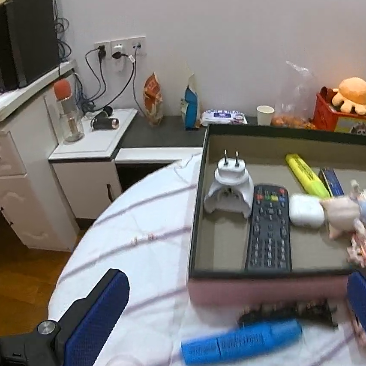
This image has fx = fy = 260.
Taking 0.2 m as the threshold, is the point at <68, 278> beyond it from the camera?
yes
The point at <130, 170> is how far from the camera? Reply in plain English.
Around 1.023 m.
Under 2 m from the camera, the point at <340, 70>?
yes
What's the distance from my viewpoint to the point at <199, 199>? Reply in plain English.
I'd estimate 0.259 m.
For this image, is the point at <88, 236> less than 0.6 m away from the camera?
yes
The point at <88, 236> to the point at <68, 278>, how far? Reply in plain English.
Straight line: 0.062 m.
